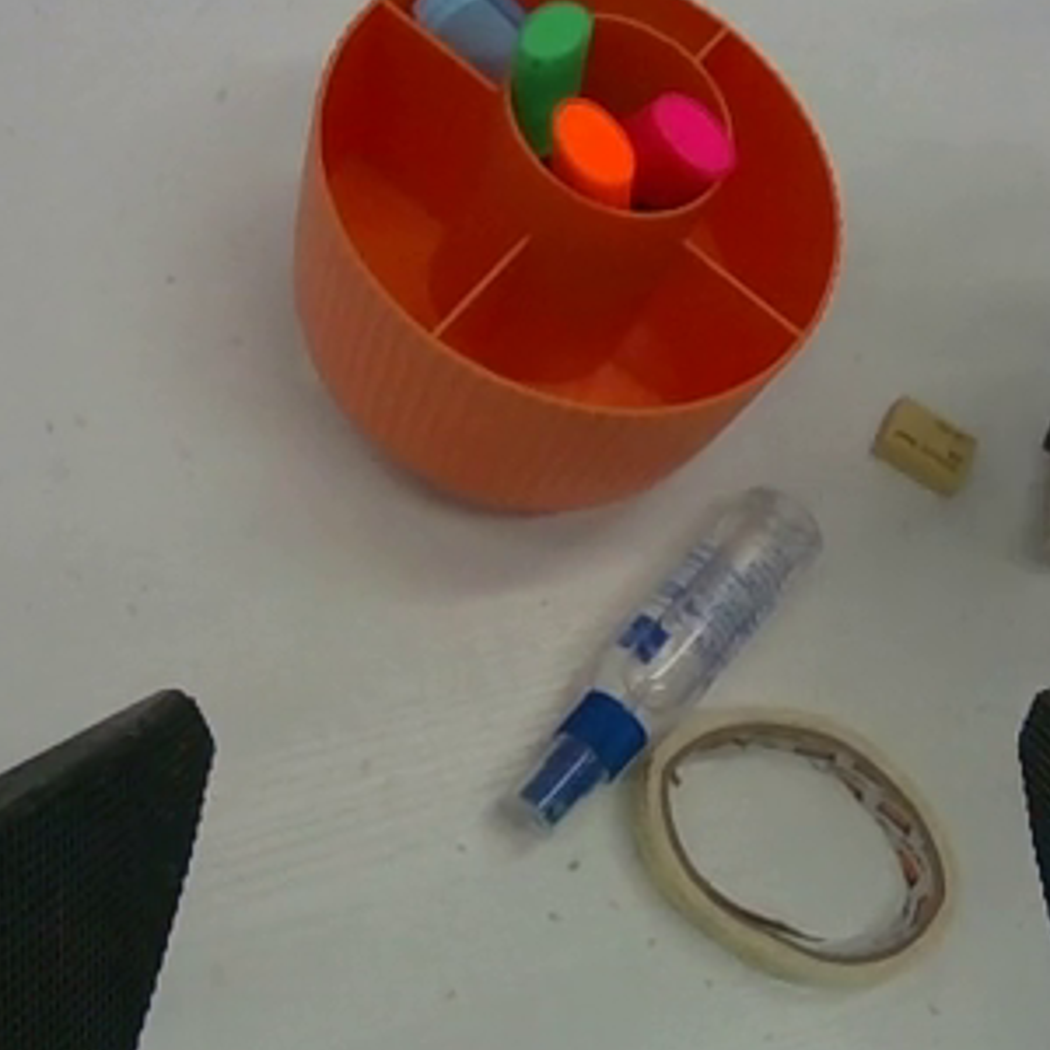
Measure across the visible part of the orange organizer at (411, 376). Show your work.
True span ≈ 14.5 cm
Edge pixels: (348, 29), (734, 415)
Apparent span = √((734 - 348)² + (415 - 29)²) = 546 px
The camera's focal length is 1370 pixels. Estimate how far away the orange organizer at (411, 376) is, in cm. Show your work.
Distance = focal length × true span / apparent span = 1370 × 14.5 / 546 = 36.4 cm
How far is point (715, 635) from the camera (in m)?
0.417
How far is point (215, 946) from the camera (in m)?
0.357
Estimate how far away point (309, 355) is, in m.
0.424
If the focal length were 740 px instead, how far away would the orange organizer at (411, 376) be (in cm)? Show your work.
Distance = focal length × true span / apparent span = 740 × 14.5 / 546 = 19.7 cm
